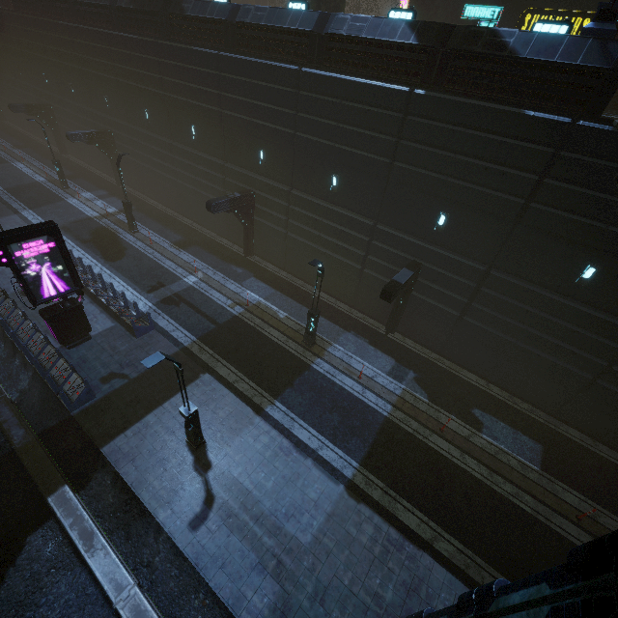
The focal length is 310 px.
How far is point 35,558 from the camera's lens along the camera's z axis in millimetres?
10047

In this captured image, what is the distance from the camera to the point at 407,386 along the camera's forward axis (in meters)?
16.0

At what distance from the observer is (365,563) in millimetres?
10141

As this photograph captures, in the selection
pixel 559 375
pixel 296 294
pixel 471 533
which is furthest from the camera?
pixel 296 294

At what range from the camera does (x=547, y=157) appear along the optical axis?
37.1 feet

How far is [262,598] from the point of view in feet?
30.2

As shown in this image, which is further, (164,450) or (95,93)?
(95,93)

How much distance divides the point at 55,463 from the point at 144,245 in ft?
51.3

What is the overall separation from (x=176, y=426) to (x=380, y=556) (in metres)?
8.99

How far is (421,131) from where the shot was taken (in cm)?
1334

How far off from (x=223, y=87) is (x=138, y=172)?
15.1m

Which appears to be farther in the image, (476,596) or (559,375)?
(559,375)

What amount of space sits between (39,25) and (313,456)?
138 feet

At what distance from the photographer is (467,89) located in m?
12.1

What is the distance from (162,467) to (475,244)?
53.0 feet

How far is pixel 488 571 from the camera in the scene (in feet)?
34.1

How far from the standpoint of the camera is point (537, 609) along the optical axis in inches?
145

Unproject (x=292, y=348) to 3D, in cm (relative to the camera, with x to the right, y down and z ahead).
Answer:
(-93, 216, 1703)

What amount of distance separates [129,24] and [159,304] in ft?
66.8

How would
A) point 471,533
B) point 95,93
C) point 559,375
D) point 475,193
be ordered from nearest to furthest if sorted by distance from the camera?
point 471,533, point 475,193, point 559,375, point 95,93

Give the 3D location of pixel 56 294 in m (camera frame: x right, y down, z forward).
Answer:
(-11.13, -0.62, 13.62)

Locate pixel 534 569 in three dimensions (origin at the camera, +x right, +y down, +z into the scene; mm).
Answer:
(7736, 8929, 10602)

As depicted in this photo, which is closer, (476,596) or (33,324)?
(476,596)
